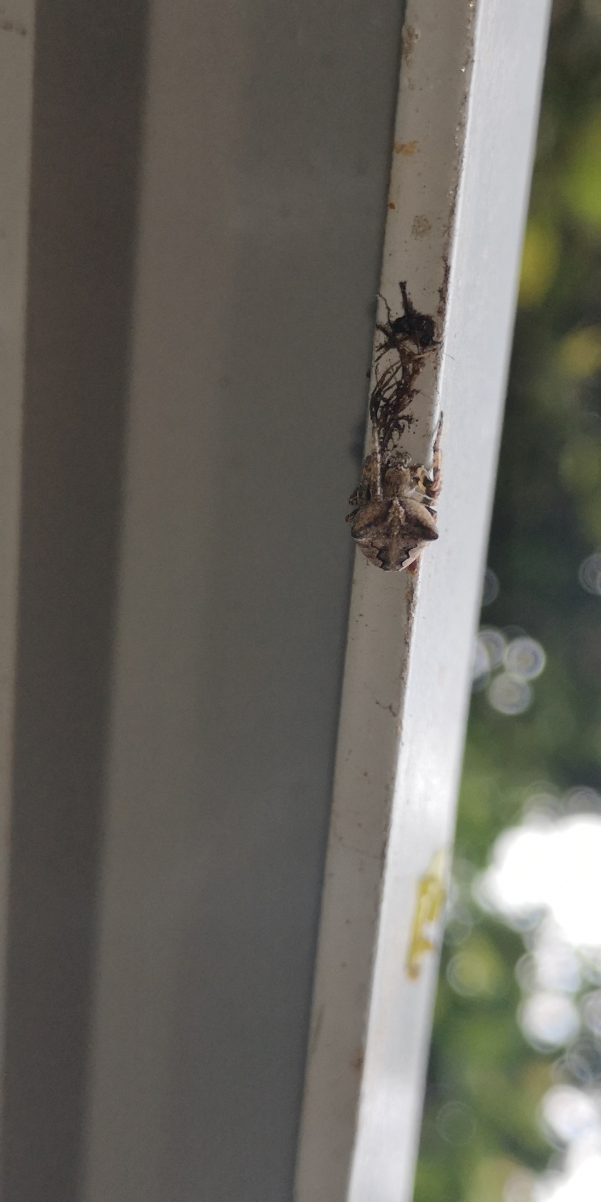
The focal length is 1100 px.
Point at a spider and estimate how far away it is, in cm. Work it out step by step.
Location: (395, 506)
Edge pixels: (387, 571), (440, 417)
Span in the image = √((440 − 387)² + (571 − 417)²) = 163 px
Physical span ≈ 2.2 cm
Distance from the camera = focal length × physical span ÷ span in the image = 1100 × 2.2 ÷ 163 = 14.8 cm
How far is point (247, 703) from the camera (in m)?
0.172
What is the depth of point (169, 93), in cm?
16.1
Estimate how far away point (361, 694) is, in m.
0.159
